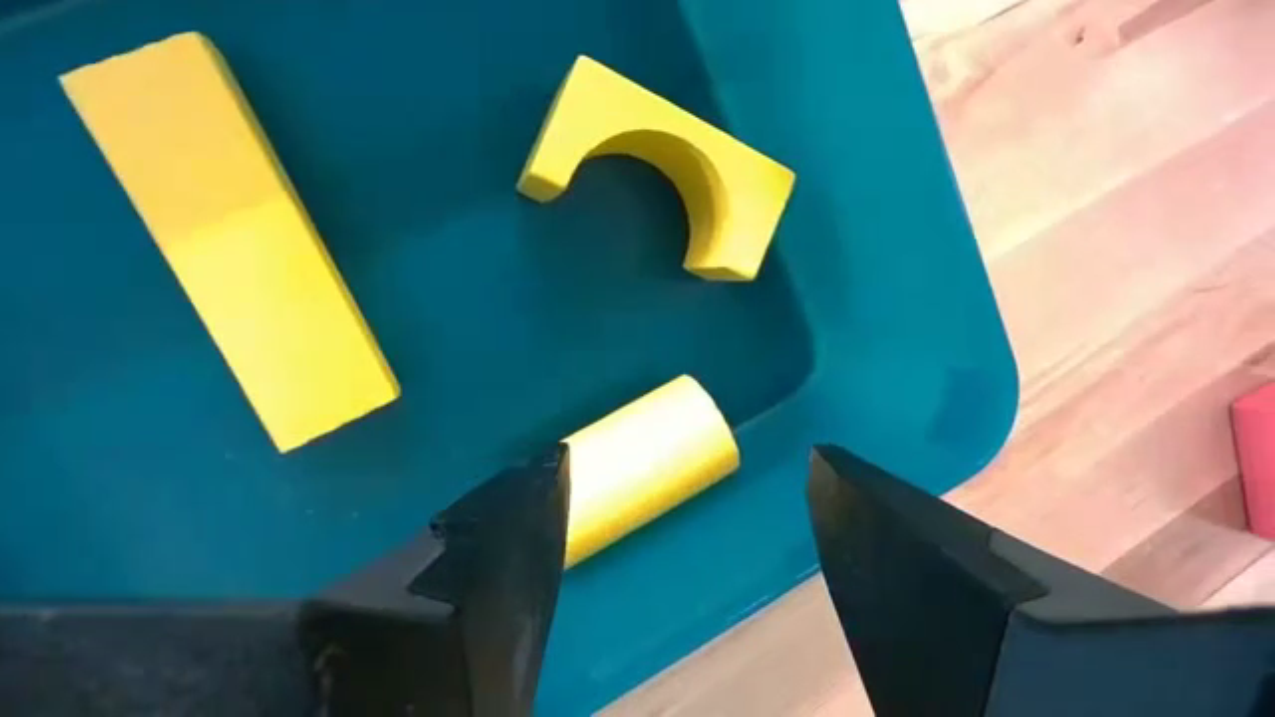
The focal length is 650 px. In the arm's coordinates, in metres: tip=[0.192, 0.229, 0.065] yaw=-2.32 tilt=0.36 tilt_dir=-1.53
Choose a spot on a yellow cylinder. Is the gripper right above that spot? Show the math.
Yellow cylinder: at (658, 451)
Where the gripper would land: (623, 418)
Error right in the picture ≈ 0.007 m
Error up in the picture ≈ -0.008 m
Picture right, in the arm's axes = (cos(yaw), sin(yaw)) = (cos(-2.32), sin(-2.32)) = (-0.681, -0.732)
Picture up, in the arm's axes = (-sin(yaw), cos(yaw)) = (0.732, -0.681)
Move = error right × picture right + error up × picture up = 0.007 × (-0.681, -0.732) + (-0.008) × (0.732, -0.681) = (-0.011, 0.000) m
Goal = tip + move = (0.192, 0.229) + (-0.011, 0.000) = (0.181, 0.229) m
Distance to move = √((-0.011)² + 0.000²) = 0.011 m
Lined up (within 0.02 m)? 0.011 < 0.02, so yes
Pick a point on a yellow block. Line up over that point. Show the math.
Yellow block: at (156, 98)
Where the gripper would land: (623, 418)
Error right in the picture ≈ -0.101 m
Error up in the picture ≈ 0.073 m
Picture right, in the arm's axes = (cos(yaw), sin(yaw)) = (cos(-2.32), sin(-2.32)) = (-0.681, -0.732)
Picture up, in the arm's axes = (-sin(yaw), cos(yaw)) = (0.732, -0.681)
Move = error right × picture right + error up × picture up = -0.101 × (-0.681, -0.732) + 0.073 × (0.732, -0.681) = (0.122, 0.024) m
Goal = tip + move = (0.192, 0.229) + (0.122, 0.024) = (0.314, 0.253) m
Distance to move = √(0.122² + 0.024²) = 0.124 m
Lined up before the move (within 0.02 m)? 0.124 ≥ 0.02, so no
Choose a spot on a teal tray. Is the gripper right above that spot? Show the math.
Teal tray: at (538, 309)
Where the gripper would land: (623, 418)
Error right in the picture ≈ -0.019 m
Error up in the picture ≈ 0.028 m
Picture right, in the arm's axes = (cos(yaw), sin(yaw)) = (cos(-2.32), sin(-2.32)) = (-0.681, -0.732)
Picture up, in the arm's axes = (-sin(yaw), cos(yaw)) = (0.732, -0.681)
Move = error right × picture right + error up × picture up = -0.019 × (-0.681, -0.732) + 0.028 × (0.732, -0.681) = (0.033, -0.005) m
Goal = tip + move = (0.192, 0.229) + (0.033, -0.005) = (0.225, 0.224) m
Distance to move = √(0.033² + (-0.005)²) = 0.033 m
Lined up (within 0.02 m)? 0.033 ≥ 0.02, so no
